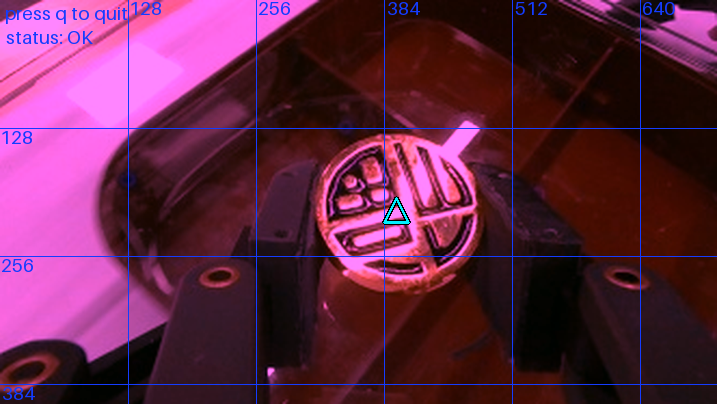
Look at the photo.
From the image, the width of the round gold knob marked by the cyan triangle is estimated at 3.0 centimeters.
